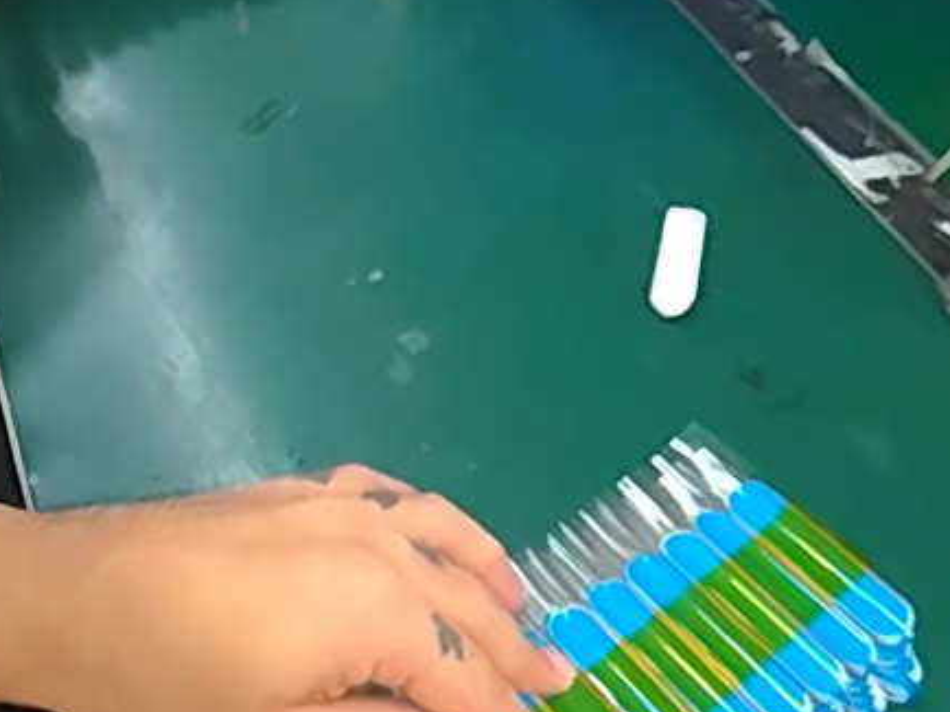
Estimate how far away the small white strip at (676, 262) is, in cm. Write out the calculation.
Endpoints: (690, 206), (667, 320)
Real size ≈ 4.3 cm
Apparent size = √((690 - 667)² + (320 - 206)²) = 116 px
Focal length ≈ 1250 px
Distance from the camera = focal length × real size / apparent size = 1250 × 4.3 / 116 = 46.3 cm
